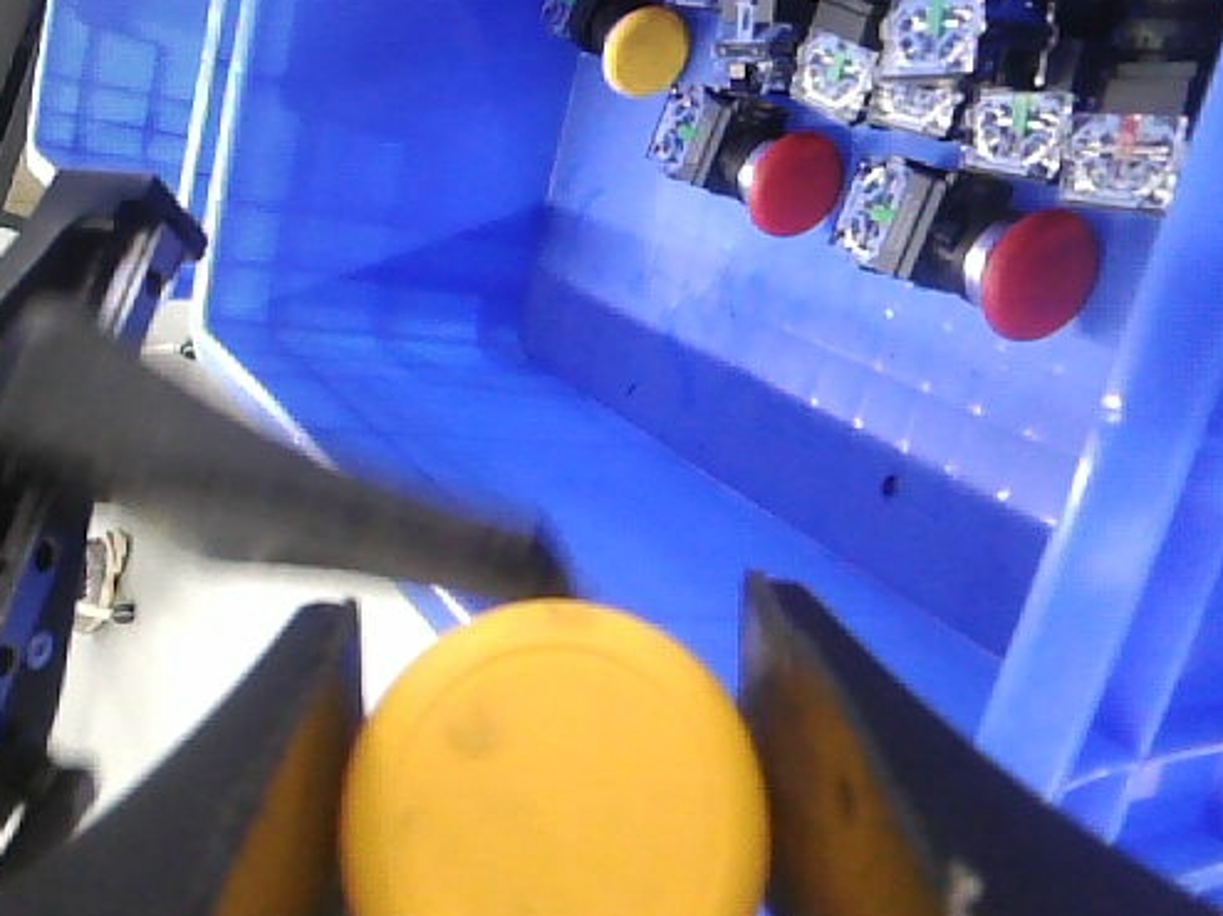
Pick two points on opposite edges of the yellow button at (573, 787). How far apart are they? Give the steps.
Real size ≈ 3.3 cm
Edges: (347, 787), (761, 787)
Apparent size = 761 - 347 = 414 px
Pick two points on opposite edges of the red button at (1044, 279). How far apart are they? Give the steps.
Real size ≈ 2.9 cm
Edges: (1002, 237), (1077, 312)
Apparent size = √((1077 - 1002)² + (312 - 237)²) = 106 px
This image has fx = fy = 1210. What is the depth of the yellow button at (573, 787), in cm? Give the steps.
Depth = focal length · real size / apparent size = 1210 · 3.3 / 414 = 9.6 cm
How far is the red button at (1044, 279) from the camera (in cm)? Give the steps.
Depth = focal length · real size / apparent size = 1210 · 2.9 / 106 = 33.1 cm
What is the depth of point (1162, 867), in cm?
20.7
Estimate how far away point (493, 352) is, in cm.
55.4
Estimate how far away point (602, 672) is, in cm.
10.1
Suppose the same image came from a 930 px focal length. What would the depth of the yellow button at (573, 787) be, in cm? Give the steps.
Depth = focal length · real size / apparent size = 930 · 3.3 / 414 = 7.4 cm
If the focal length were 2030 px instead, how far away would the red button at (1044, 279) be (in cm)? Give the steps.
Depth = focal length · real size / apparent size = 2030 · 2.9 / 106 = 55.5 cm
